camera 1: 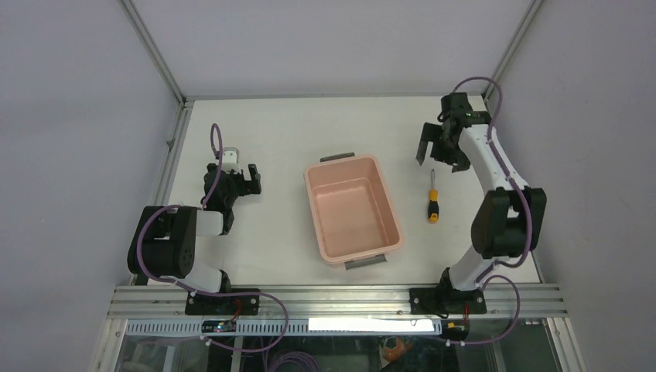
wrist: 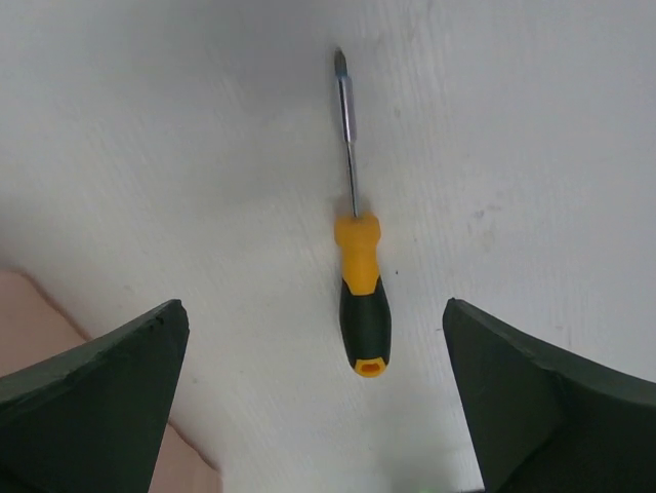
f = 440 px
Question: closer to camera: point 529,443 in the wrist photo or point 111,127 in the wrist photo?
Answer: point 529,443 in the wrist photo

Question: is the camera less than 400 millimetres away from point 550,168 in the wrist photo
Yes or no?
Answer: yes

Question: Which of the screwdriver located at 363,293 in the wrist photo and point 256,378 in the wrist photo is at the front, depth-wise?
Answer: the screwdriver located at 363,293 in the wrist photo

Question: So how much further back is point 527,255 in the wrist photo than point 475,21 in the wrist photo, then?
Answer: 57 millimetres

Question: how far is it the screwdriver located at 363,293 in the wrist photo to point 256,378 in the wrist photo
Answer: 116 millimetres

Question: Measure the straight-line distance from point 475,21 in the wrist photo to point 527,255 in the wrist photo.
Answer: 141 millimetres

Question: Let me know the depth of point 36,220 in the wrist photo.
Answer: 268 millimetres

